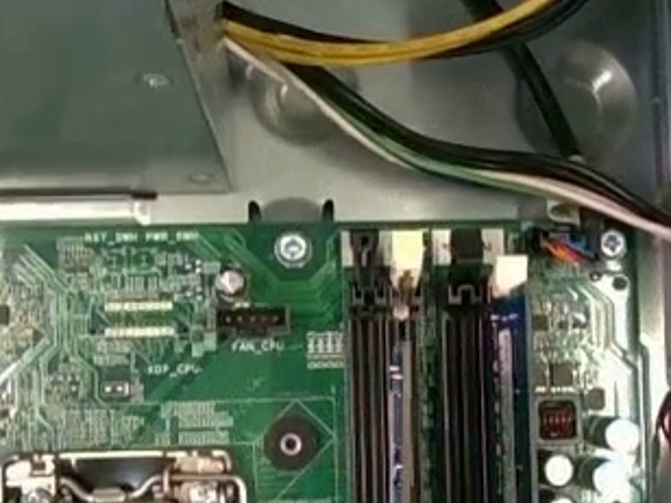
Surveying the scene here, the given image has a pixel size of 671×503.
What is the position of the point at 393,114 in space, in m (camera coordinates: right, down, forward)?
(0.014, -0.032, 0.211)

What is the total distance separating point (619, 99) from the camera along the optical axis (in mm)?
214

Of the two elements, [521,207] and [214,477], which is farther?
[521,207]

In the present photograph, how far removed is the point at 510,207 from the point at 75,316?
0.102 m

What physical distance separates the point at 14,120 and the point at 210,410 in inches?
2.93

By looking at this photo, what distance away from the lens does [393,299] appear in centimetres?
18.8

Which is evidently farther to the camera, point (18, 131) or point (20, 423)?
point (20, 423)

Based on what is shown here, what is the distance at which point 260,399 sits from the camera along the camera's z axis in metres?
0.189

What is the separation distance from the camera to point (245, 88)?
0.691ft

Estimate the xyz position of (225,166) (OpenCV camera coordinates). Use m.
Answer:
(-0.023, -0.017, 0.184)

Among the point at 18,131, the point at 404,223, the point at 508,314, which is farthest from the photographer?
the point at 404,223

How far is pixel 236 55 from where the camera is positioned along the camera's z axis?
0.206 meters

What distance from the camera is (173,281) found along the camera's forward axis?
193 millimetres

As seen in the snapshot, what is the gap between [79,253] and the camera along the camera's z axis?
19.3 centimetres

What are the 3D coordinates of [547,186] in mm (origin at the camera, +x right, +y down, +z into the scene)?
(47, -14, 193)

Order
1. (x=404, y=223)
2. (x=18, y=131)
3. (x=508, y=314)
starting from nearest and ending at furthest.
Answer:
(x=18, y=131), (x=508, y=314), (x=404, y=223)

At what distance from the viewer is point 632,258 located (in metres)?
0.200

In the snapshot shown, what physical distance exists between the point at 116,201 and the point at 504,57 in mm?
98

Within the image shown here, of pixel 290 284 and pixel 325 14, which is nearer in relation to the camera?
pixel 290 284

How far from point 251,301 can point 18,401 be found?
0.055m

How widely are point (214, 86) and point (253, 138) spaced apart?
1.79 inches

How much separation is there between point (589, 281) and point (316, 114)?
0.075 m

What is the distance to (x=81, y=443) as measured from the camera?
18.6cm
